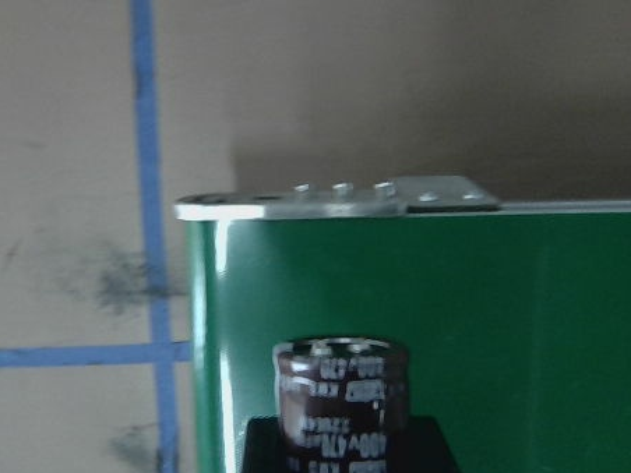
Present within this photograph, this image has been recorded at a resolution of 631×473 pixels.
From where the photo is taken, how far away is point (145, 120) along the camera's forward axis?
0.300 m

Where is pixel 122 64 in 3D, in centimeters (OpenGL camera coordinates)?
(-9.0, 8.0, -29.5)

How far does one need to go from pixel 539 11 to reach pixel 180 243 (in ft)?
0.640

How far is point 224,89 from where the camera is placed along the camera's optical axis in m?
0.296

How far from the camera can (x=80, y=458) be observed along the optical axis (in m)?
0.339

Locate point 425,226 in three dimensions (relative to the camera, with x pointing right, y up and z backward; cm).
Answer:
(4.0, 0.4, -23.6)

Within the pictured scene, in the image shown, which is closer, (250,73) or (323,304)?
(323,304)

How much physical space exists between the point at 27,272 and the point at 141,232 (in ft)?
0.207

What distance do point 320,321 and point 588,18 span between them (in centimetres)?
17.8

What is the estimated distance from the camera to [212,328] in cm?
25.4

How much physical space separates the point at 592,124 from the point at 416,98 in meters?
0.080

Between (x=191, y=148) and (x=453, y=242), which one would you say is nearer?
(x=453, y=242)

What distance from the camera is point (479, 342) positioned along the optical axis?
246 millimetres

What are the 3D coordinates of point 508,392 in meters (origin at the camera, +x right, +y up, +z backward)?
(0.073, -0.060, -0.250)

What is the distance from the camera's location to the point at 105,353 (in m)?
0.326

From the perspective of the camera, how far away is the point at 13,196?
31.0 cm

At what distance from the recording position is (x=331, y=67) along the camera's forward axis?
11.52 inches

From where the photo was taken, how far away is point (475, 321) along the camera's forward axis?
245 millimetres

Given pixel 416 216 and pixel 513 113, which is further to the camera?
pixel 513 113

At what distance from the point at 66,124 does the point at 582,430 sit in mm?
259

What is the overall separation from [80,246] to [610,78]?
259mm
